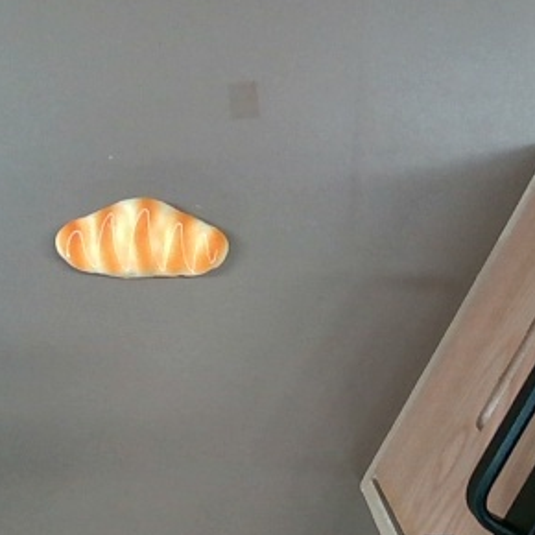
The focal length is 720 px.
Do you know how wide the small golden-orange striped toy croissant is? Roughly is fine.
62 mm
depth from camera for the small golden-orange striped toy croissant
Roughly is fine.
555 mm
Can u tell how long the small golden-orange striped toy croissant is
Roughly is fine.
134 mm
